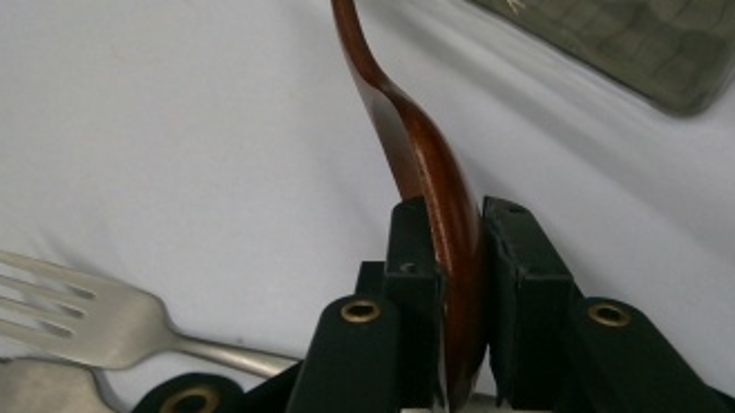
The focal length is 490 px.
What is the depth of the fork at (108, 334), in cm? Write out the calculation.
Actual size ≈ 2.4 cm
Edge pixels: (99, 368), (122, 284)
Apparent size = √((122 - 99)² + (368 - 284)²) = 87 px
Depth = focal length · actual size / apparent size = 490 · 2.4 / 87 = 13.5 cm
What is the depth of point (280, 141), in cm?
16.7
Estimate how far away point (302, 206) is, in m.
0.15
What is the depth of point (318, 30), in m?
0.19
